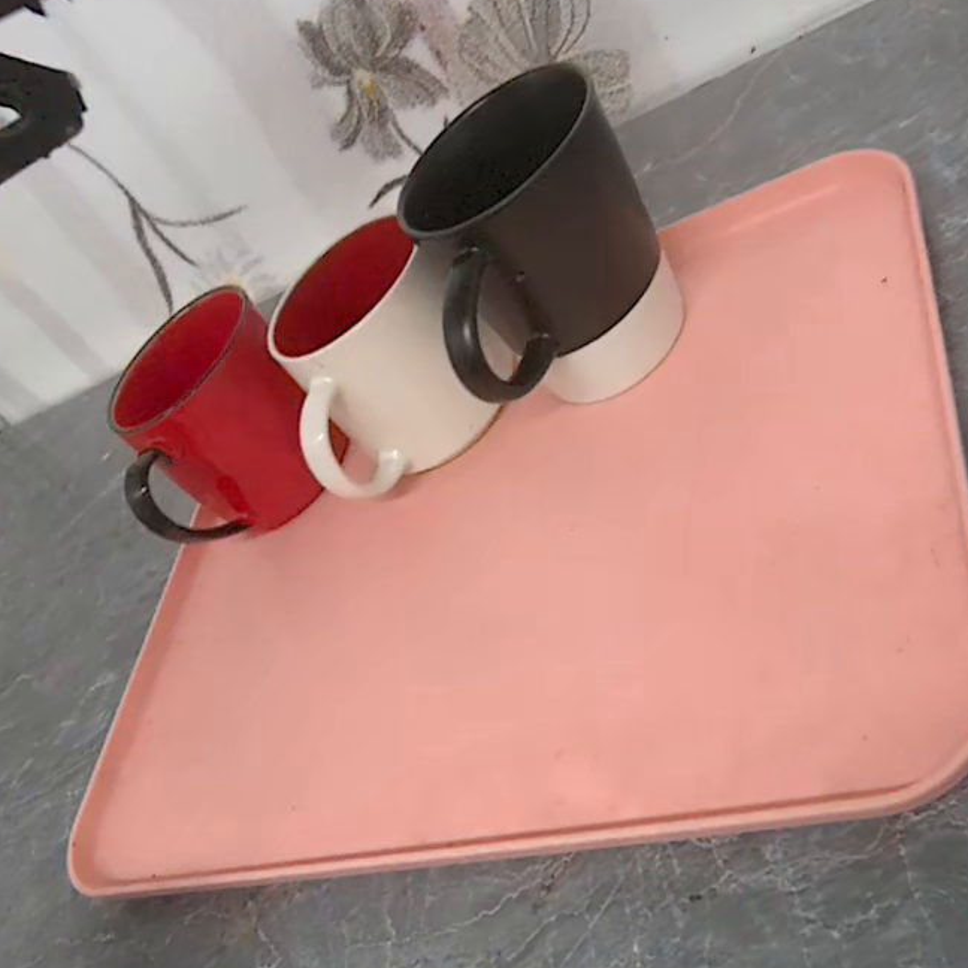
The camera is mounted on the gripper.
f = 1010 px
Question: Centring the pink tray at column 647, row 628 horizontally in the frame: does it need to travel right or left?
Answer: Left

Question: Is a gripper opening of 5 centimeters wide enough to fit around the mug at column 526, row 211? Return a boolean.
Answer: False

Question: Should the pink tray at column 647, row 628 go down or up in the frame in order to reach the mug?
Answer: Up

